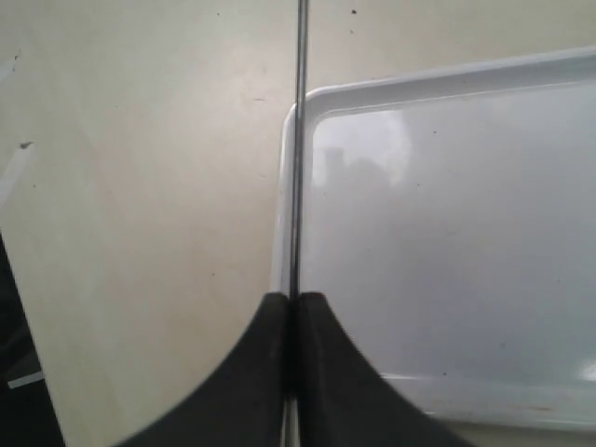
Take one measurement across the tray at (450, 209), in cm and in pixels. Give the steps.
True span ≈ 19.4 cm
Opposite edges: (448, 69), (448, 418)
Span in the image = 418 - 69 = 349 px
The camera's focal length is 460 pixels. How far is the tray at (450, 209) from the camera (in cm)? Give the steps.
Distance = focal length × true span / span in the image = 460 × 19.4 / 349 = 25.6 cm
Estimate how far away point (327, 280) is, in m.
0.271
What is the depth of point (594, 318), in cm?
22.0
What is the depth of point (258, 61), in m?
0.345
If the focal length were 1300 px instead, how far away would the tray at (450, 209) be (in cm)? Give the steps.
Distance = focal length × true span / span in the image = 1300 × 19.4 / 349 = 72.3 cm
